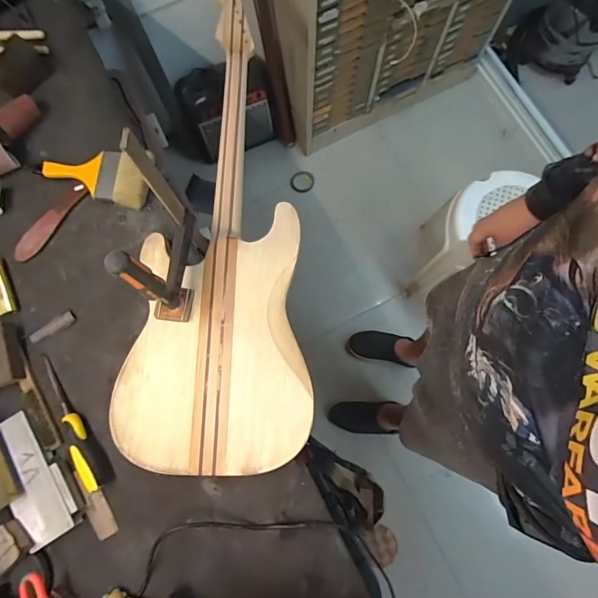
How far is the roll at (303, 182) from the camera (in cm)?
158.2
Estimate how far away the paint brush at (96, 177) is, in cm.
72.8
